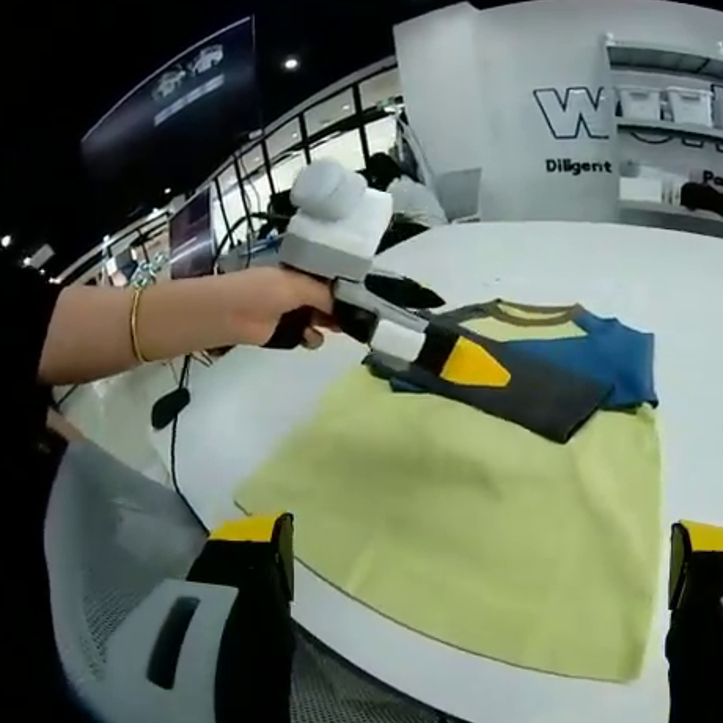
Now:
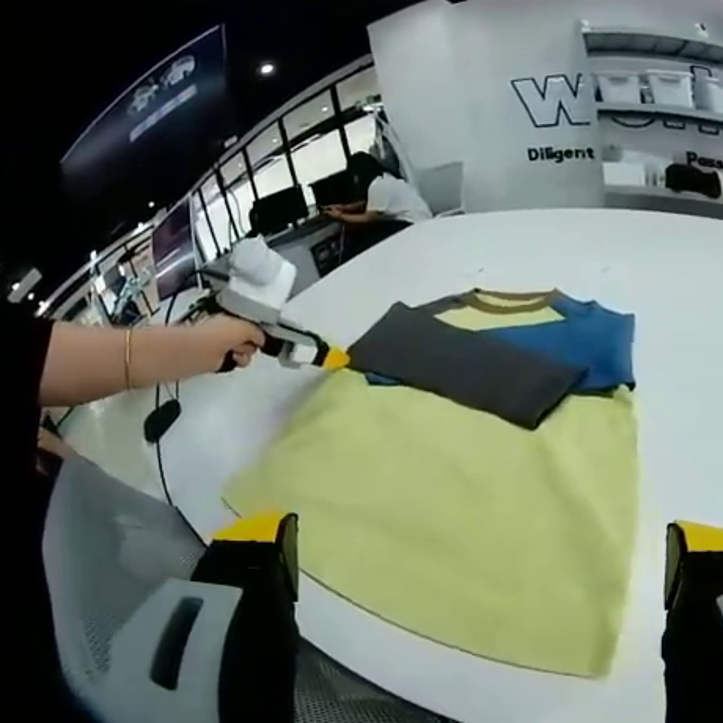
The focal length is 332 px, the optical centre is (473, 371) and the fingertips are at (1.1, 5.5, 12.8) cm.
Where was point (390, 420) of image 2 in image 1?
[413, 427]
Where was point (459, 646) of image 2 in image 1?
[484, 653]
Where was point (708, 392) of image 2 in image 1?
out of view
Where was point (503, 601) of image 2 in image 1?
[530, 609]
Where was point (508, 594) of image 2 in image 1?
[535, 603]
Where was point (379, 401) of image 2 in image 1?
[402, 408]
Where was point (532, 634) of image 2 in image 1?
[558, 641]
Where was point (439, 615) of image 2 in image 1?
[463, 622]
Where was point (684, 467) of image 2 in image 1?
[704, 485]
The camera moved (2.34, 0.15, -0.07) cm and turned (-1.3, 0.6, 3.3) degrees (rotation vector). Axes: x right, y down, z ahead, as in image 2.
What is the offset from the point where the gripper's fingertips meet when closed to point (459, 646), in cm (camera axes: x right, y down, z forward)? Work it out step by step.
In image 1: (484, 653)
Lens distortion: too large to triangulate
Depth by eye ~ 14.4 cm
Right of the camera ~ -0.8 cm
Down from the camera ~ 16.0 cm
Offset = (right, down, depth) - fingertips = (-0.8, 16.0, 14.4) - (1.1, 5.5, 12.8) = (-1.9, 10.5, 1.6) cm
Would closing now pinch that exact spot? no
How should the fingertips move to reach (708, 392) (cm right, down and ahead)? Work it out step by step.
In image 1: out of view, so can't triangulate
Depth by eye ~ 26.2 cm
Right of the camera ~ 22.6 cm
Down from the camera ~ 1.9 cm
Offset = (right, down, depth) - fingertips = (22.6, 1.9, 26.2) - (1.1, 5.5, 12.8) = (21.5, -3.6, 13.4) cm
Would closing now pinch that exact spot? no
